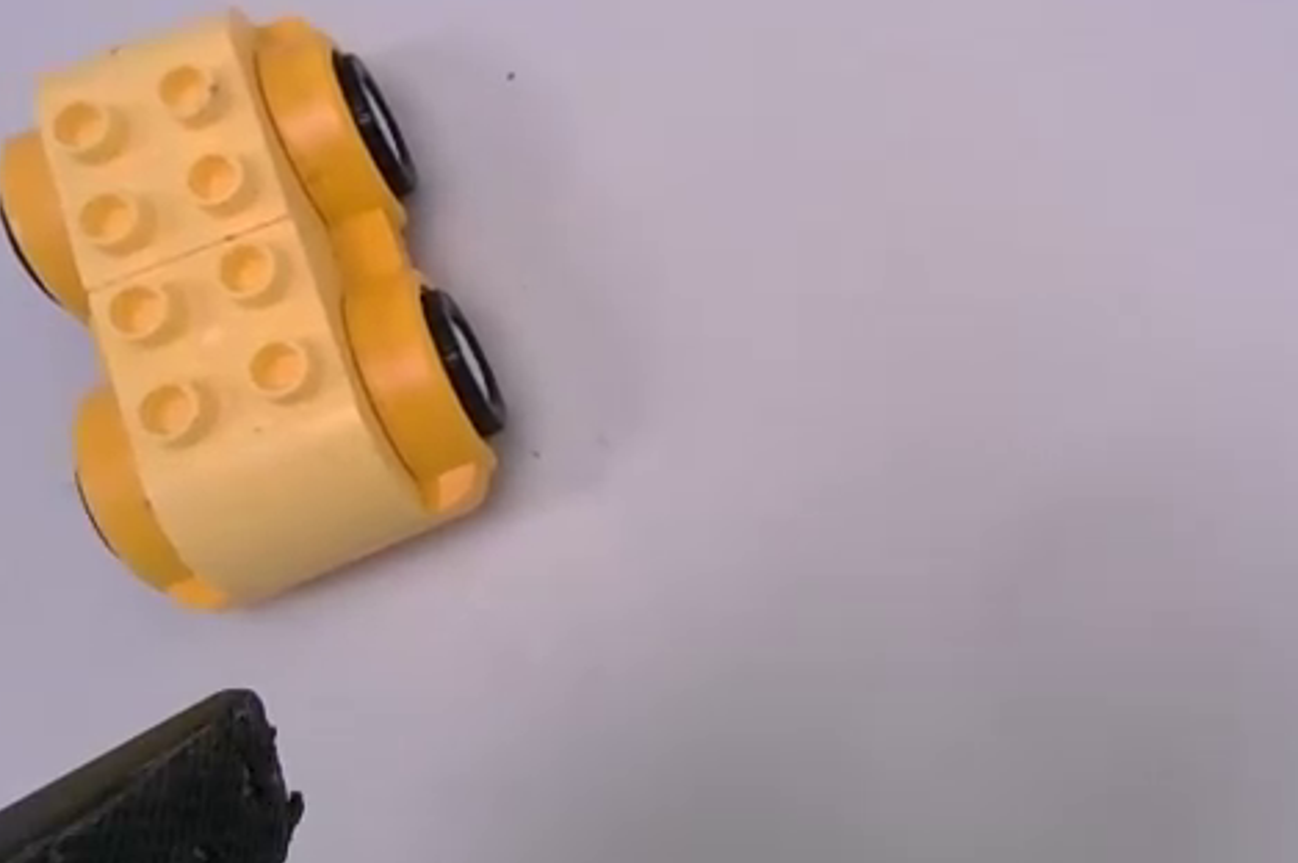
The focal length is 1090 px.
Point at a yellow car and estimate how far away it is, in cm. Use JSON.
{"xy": [239, 311], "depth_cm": 15.7}
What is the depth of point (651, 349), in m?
0.198
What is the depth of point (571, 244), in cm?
20.2
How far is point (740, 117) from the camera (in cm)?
21.1
